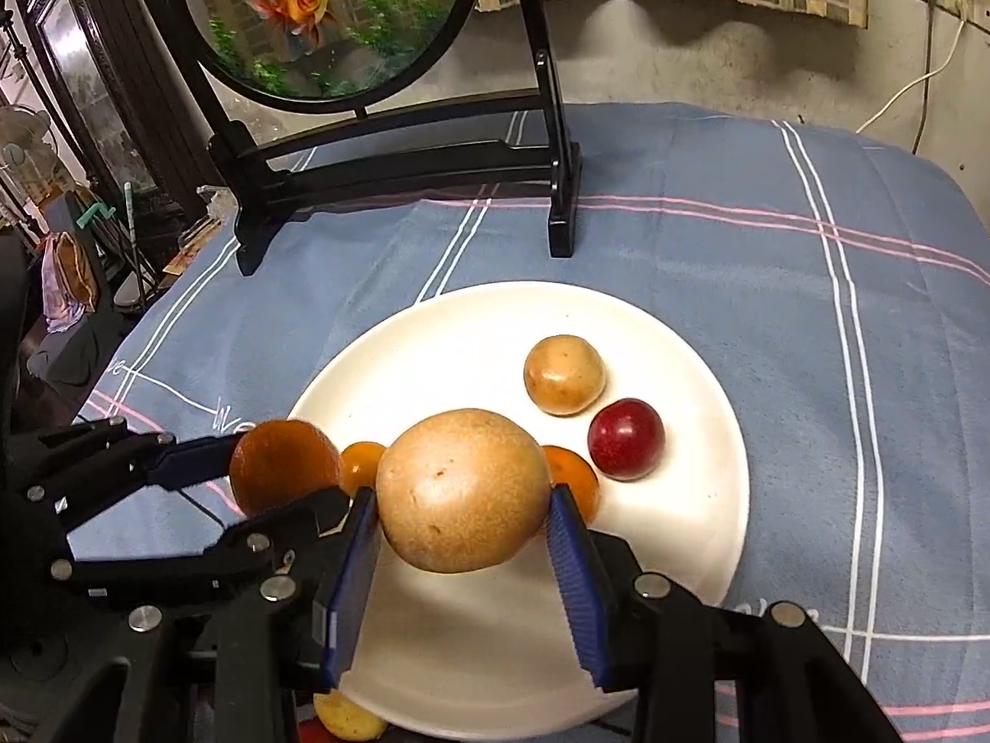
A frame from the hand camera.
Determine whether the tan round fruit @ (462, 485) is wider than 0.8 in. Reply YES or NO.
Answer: YES.
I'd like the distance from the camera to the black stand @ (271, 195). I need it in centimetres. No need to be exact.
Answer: Roughly 47 cm.
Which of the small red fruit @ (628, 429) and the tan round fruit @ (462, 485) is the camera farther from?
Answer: the small red fruit
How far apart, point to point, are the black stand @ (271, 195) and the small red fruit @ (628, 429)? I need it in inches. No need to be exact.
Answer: Approximately 18 in.
